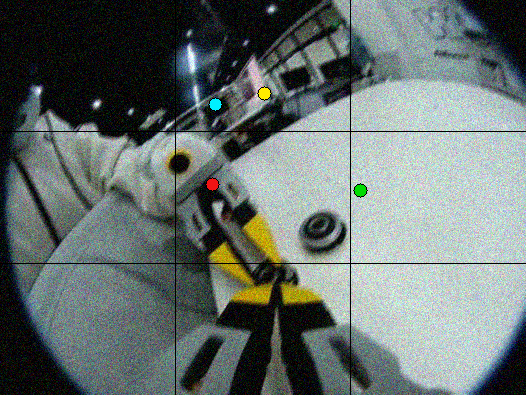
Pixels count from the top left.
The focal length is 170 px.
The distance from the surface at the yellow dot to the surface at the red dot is 65.0 cm.
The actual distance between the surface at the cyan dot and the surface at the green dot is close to 377.7 cm.
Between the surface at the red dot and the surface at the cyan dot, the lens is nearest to the surface at the red dot.
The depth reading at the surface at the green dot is 19.1 cm.
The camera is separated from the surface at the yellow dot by 64.8 cm.
